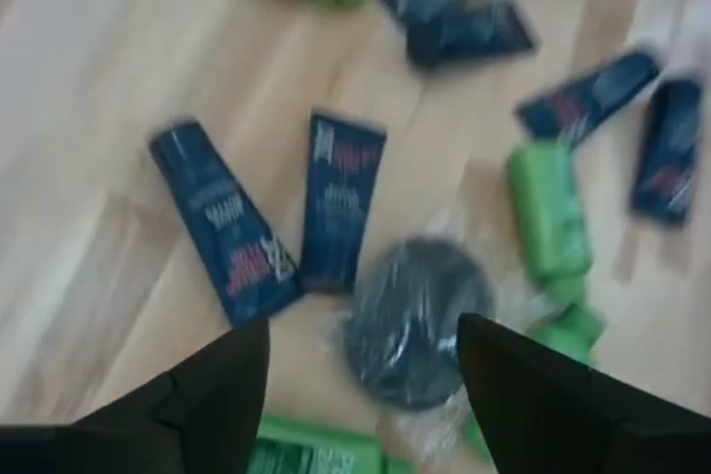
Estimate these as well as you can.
Would the tool's pointing direction hit within 3.7 cm of the plastic-wrapped tin at x=415, y=322? -> No
How far is it, along the gripper's heading, from the fingertips to the plastic-wrapped tin at x=415, y=322? -> 10.6 cm
